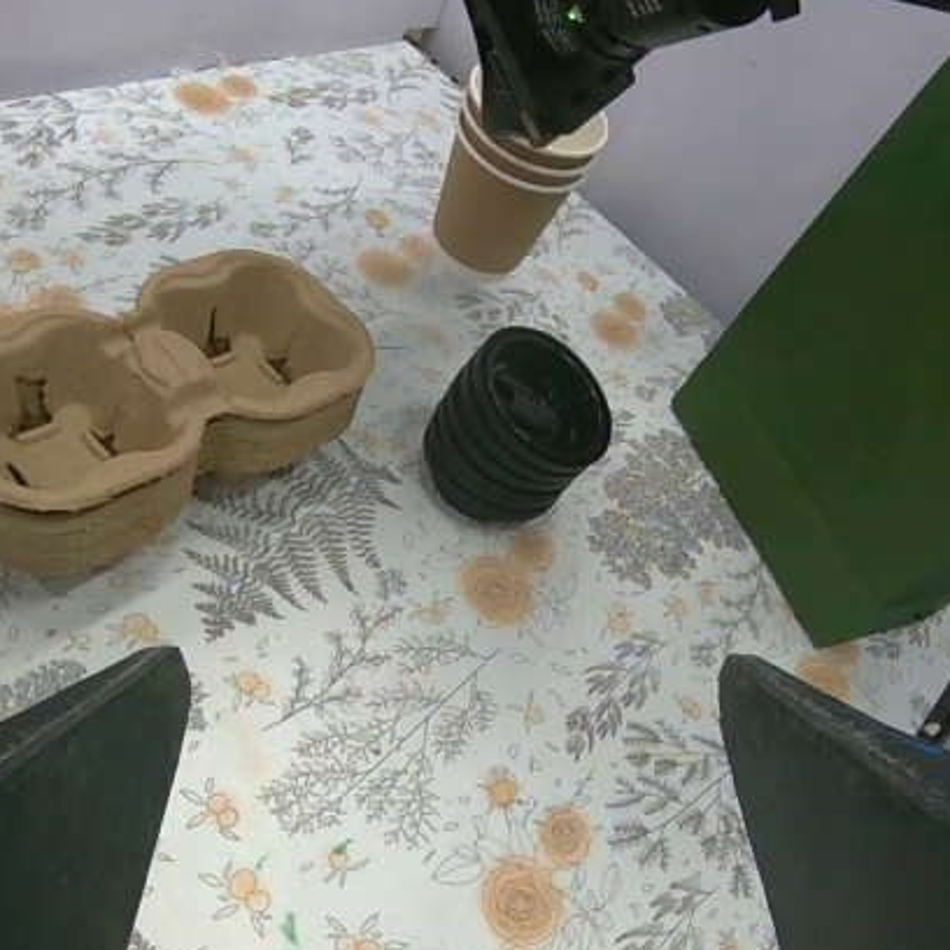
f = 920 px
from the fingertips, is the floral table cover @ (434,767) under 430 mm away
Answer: Yes
